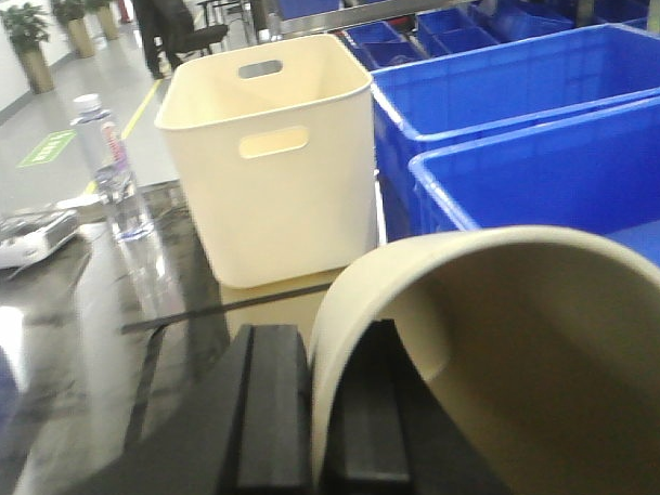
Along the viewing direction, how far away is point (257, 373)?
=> 98 millimeters
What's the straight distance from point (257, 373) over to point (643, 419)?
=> 80 millimeters
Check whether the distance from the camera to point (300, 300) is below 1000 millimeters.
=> Yes
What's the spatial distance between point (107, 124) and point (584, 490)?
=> 760 millimeters
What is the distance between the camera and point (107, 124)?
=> 745 millimeters
